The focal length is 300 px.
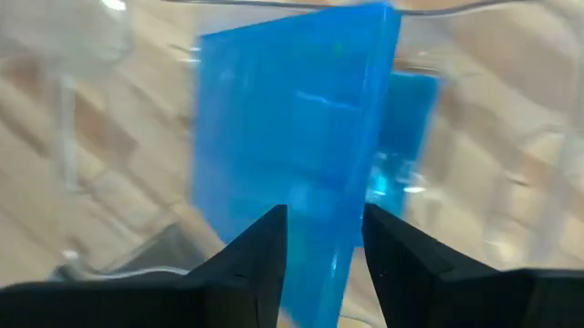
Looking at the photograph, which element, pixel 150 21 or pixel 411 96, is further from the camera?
pixel 150 21

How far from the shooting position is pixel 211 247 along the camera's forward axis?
0.287 m

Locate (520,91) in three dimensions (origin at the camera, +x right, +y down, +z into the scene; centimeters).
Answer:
(15.7, -5.2, 20.6)

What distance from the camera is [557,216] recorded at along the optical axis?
8.48 inches

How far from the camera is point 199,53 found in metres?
0.252

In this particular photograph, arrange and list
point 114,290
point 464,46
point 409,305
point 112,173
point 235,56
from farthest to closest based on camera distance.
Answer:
1. point 112,173
2. point 235,56
3. point 464,46
4. point 409,305
5. point 114,290

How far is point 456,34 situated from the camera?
0.681ft

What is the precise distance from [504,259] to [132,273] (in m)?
0.353

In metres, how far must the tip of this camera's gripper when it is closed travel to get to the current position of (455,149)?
0.161

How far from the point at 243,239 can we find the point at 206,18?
23.0 cm

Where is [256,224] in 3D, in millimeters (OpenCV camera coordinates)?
(-12, 18, 88)

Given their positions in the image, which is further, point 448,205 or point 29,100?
point 29,100

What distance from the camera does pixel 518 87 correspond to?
0.205m

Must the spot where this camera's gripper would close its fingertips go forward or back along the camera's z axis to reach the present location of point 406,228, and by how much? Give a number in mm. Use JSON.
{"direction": "back", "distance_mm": 27}

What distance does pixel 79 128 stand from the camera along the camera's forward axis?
295 mm

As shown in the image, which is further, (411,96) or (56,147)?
(56,147)

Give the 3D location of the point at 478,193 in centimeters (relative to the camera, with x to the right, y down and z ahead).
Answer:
(13.9, 2.2, 22.5)

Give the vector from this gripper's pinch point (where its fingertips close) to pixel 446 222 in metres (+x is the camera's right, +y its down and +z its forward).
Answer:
(0.108, 0.028, 0.125)

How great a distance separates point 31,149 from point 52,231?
0.308ft

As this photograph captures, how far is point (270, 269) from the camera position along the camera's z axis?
74 mm

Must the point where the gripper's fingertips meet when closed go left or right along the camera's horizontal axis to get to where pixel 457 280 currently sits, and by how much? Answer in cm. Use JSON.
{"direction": "right", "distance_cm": 1.9}

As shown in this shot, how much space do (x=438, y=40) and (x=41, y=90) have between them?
0.371 m

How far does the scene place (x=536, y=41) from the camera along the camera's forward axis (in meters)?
0.198

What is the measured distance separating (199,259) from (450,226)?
231 millimetres

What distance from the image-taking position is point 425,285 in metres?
0.061

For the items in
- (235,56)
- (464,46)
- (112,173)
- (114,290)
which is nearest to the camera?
(114,290)

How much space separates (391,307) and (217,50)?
23.2 cm
